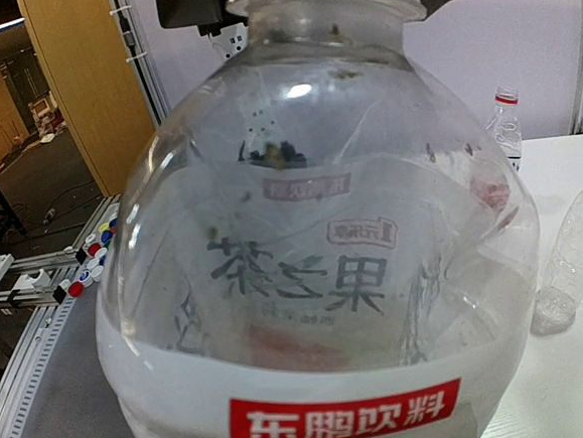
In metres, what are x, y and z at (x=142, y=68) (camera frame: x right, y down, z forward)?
(-0.322, -0.324, 0.654)

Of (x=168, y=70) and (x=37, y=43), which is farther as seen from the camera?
(x=37, y=43)

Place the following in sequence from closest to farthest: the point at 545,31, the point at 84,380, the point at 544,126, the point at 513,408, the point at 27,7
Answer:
the point at 513,408 → the point at 84,380 → the point at 545,31 → the point at 544,126 → the point at 27,7

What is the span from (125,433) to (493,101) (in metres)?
0.908

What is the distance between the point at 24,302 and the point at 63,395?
1.081 ft

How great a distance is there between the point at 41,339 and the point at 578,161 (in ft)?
3.683

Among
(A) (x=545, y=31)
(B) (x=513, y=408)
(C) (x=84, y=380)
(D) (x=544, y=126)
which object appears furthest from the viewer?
(D) (x=544, y=126)

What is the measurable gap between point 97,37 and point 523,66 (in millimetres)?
1527

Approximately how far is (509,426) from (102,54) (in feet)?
5.566

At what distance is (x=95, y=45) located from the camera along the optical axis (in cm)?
120.7

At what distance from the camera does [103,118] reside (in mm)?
1426

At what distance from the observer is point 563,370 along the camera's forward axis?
279 millimetres

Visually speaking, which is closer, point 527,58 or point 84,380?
point 84,380

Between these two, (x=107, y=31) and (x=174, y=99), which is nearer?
(x=174, y=99)

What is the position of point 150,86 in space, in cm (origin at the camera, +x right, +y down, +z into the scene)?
(-31.0, -29.2, 68.2)

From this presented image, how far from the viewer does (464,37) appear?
57.4 centimetres

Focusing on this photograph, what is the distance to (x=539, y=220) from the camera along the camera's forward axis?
1.500 ft

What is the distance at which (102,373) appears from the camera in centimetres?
43.8

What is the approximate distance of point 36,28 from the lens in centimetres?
111.6

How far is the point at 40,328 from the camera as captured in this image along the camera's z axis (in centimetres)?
54.5

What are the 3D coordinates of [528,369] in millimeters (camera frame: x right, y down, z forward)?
(263, 167, 298)

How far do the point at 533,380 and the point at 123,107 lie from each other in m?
1.655

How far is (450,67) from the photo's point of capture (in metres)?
0.619
